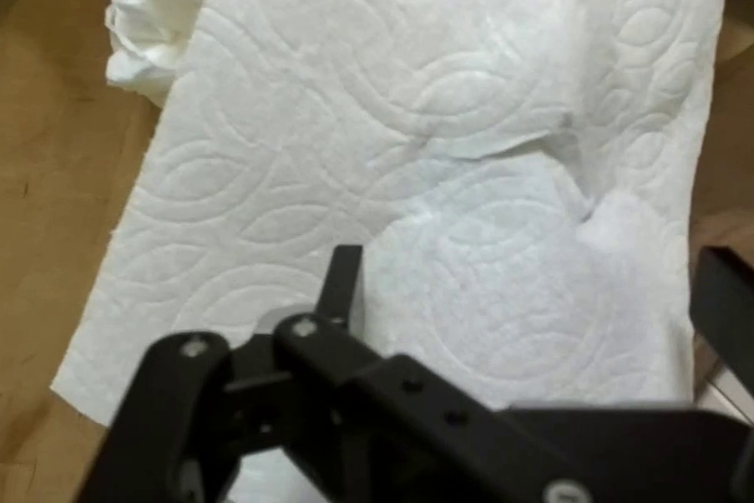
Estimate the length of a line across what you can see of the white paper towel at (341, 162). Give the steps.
True span: about 15.5 cm
Edge pixels: (144, 162), (695, 162)
Apparent span = 695 - 144 = 551 px
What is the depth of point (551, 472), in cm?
7.2
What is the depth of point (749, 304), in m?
0.133
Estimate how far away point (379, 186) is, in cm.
16.1
